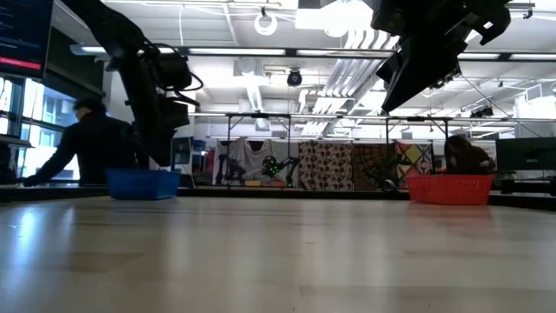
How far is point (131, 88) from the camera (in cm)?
53.1
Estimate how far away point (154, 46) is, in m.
0.543
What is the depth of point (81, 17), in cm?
50.3
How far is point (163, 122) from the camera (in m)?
0.499
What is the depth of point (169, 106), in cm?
57.9
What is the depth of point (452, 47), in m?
0.301
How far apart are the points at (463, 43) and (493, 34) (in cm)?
6.6
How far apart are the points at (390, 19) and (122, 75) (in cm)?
46.4
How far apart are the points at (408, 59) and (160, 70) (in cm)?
46.3
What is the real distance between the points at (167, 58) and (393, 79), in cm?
45.8
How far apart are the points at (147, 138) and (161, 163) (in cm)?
7.2
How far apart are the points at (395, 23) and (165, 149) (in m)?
0.462
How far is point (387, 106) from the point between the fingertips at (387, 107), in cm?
0.4
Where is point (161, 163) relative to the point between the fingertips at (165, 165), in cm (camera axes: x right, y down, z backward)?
-0.9, -0.4, 0.0
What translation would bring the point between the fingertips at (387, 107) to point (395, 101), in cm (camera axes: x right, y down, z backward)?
0.7, -0.6, 0.6
